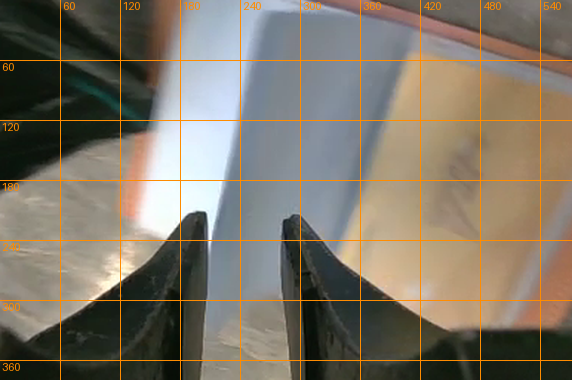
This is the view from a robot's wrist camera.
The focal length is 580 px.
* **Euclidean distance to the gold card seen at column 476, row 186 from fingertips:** 78 mm.
